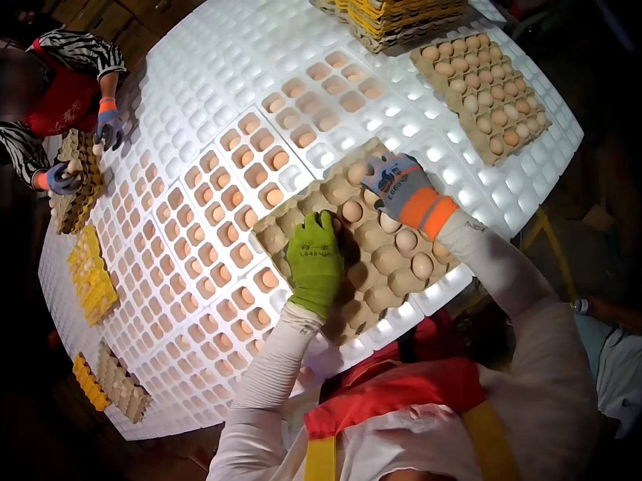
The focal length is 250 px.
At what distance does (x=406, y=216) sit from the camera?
32.0cm

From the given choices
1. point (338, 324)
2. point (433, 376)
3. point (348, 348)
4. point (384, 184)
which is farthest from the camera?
point (348, 348)

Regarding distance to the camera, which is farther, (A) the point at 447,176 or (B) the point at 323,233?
(A) the point at 447,176

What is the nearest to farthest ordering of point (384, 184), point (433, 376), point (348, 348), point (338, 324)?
point (433, 376) < point (384, 184) < point (338, 324) < point (348, 348)

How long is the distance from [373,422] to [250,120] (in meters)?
0.62

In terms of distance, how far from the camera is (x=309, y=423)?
0.790 ft

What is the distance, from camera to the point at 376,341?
477mm

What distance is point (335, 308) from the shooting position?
17.02 inches

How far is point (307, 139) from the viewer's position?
491mm

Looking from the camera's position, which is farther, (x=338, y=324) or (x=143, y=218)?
(x=143, y=218)

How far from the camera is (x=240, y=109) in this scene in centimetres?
49.0

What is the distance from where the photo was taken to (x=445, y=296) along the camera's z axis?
447mm

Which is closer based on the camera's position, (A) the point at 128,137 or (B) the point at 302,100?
(B) the point at 302,100

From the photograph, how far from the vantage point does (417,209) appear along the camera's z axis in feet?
1.01

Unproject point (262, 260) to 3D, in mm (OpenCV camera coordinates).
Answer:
(-119, 40, 494)

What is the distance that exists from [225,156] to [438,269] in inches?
19.54

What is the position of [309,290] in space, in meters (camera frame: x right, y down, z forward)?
(-0.016, 0.070, 0.344)

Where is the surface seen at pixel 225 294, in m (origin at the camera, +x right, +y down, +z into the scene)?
(-0.210, 0.120, 0.506)

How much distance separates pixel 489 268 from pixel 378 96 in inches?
16.36

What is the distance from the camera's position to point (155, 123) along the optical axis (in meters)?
0.53

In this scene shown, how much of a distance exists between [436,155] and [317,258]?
0.37 meters

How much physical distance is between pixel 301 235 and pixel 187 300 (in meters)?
0.42

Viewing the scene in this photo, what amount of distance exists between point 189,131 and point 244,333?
0.52 m
